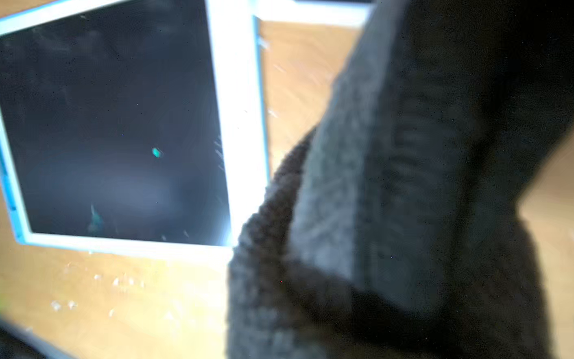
Q: Say the depth of pixel column 125, row 77.
(A) 8 in
(B) 13 in
(C) 20 in
A: (A)
Q: What is the depth value of pixel column 177, row 87?
(A) 1 in
(B) 4 in
(C) 7 in
(D) 3 in
A: (C)
Q: Camera distance of pixel column 272, row 153?
(A) 1 in
(B) 7 in
(C) 4 in
(D) 2 in
A: (B)
Q: How far off is pixel column 203, row 20 from whoever took this picture?
(A) 4 in
(B) 7 in
(C) 2 in
A: (B)
Q: Estimate how far from the lens pixel column 49, row 329 is.
(A) 27 in
(B) 18 in
(C) 11 in
(D) 7 in
A: (C)
Q: How long would a straight line from pixel column 177, row 87 to pixel column 272, row 153 be?
(A) 2 in
(B) 3 in
A: (B)
Q: Would you say pixel column 173, row 201 sits under 10 in away from the camera?
(A) Yes
(B) No
A: (A)
